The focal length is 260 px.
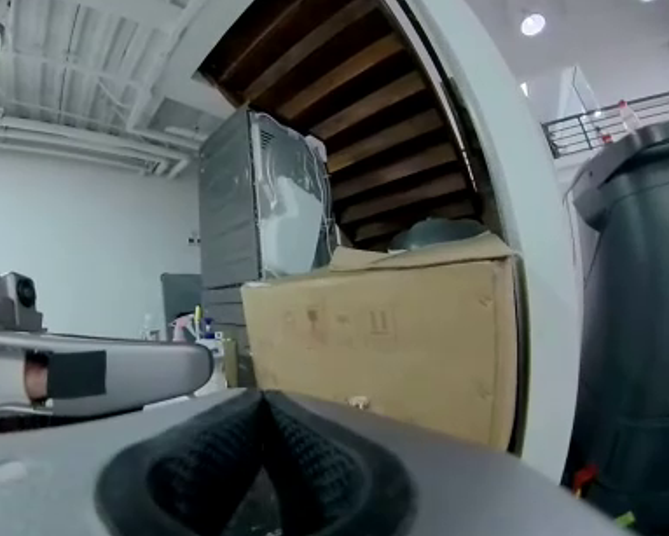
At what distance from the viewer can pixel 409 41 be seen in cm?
123.1

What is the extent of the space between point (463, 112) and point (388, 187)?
938mm

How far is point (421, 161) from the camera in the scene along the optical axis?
1.90m

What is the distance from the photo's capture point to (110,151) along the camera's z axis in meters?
1.71

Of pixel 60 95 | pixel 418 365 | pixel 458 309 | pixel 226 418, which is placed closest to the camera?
pixel 226 418

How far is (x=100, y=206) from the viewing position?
1.78 metres

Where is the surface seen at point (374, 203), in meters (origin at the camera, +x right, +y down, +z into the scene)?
(0.366, -0.567, 2.343)

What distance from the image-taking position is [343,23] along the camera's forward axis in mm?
1203

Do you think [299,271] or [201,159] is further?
[201,159]

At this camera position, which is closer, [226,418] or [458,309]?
[226,418]

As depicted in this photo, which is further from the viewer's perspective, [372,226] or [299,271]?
[372,226]

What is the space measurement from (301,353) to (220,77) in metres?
1.97

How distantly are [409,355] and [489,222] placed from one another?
2.22m

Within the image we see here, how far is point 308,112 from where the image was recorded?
5.650 ft

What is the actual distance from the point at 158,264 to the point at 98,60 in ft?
6.20

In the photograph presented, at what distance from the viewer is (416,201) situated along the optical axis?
2.16 meters

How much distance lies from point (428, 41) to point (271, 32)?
1155 millimetres

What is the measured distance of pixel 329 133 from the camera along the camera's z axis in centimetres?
182.2

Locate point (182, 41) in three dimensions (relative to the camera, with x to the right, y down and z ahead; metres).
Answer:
(-0.824, -1.385, 1.085)

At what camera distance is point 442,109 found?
154.1 cm

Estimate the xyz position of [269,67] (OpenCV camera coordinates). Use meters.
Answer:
(-0.378, -1.400, 1.513)

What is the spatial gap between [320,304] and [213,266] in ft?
2.93

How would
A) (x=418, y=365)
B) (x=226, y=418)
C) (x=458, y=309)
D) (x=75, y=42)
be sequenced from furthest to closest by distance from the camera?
1. (x=75, y=42)
2. (x=418, y=365)
3. (x=458, y=309)
4. (x=226, y=418)
